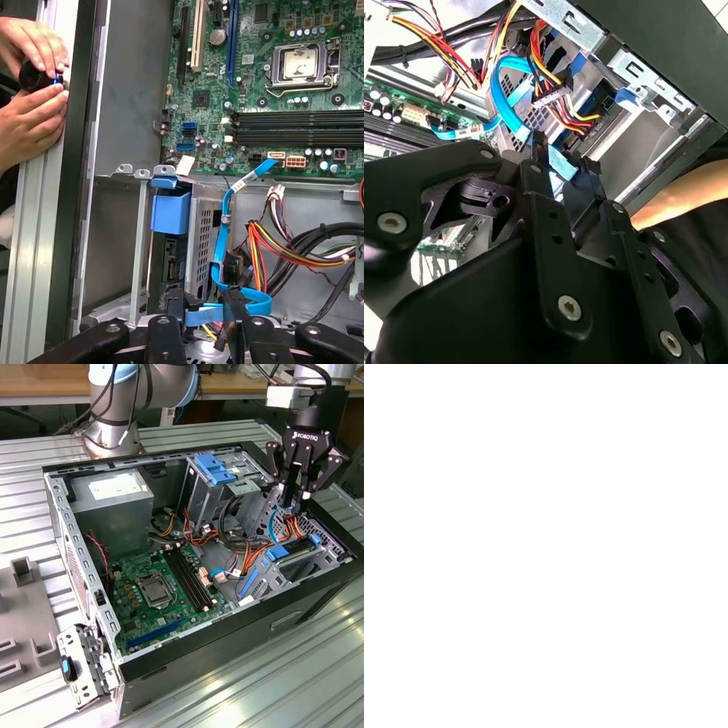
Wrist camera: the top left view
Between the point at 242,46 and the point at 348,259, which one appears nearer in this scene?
the point at 348,259

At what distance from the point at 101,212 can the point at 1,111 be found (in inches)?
11.08

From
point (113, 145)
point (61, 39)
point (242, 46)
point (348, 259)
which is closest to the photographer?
point (348, 259)

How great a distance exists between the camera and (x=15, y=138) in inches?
17.35

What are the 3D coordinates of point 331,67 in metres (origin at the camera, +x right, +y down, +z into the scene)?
(0.155, -0.118, 0.311)

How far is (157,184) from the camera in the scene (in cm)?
21.5

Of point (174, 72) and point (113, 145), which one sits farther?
point (174, 72)

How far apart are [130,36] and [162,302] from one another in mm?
254

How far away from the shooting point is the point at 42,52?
0.430m

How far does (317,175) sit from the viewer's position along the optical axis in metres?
0.310

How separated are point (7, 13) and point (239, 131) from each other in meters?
2.027

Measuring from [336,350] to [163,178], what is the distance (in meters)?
0.149

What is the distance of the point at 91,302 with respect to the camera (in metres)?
0.257

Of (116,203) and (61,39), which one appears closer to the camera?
(116,203)

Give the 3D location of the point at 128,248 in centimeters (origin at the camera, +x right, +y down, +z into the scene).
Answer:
(-5.9, 7.3, 32.8)

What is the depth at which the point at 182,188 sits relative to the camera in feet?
0.733

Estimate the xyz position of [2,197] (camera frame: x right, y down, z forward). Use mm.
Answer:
(-477, 41, 786)

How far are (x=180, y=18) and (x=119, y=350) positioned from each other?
38.9 centimetres

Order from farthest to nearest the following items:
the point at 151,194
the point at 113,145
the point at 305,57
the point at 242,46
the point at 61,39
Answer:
the point at 61,39, the point at 242,46, the point at 305,57, the point at 113,145, the point at 151,194

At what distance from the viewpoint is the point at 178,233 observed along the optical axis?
0.694 feet

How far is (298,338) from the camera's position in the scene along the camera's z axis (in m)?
0.106

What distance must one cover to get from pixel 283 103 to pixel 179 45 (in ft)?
0.502

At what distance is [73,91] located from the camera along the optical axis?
236 mm
